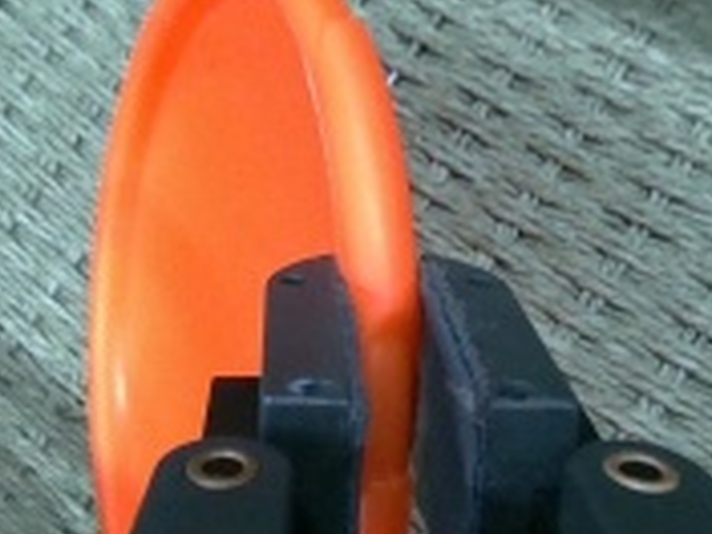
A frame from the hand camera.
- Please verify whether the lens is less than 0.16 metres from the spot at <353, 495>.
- Yes.
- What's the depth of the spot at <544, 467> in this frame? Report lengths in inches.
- 2.9 inches or so.
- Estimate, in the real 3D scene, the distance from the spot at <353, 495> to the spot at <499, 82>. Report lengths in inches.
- Just about 7.1 inches.
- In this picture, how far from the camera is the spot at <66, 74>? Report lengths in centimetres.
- The spot at <66, 74> sits about 26.5 centimetres away.
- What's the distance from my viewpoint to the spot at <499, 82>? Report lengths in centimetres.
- It's about 24.0 centimetres away.
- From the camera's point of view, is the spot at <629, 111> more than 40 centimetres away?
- No.
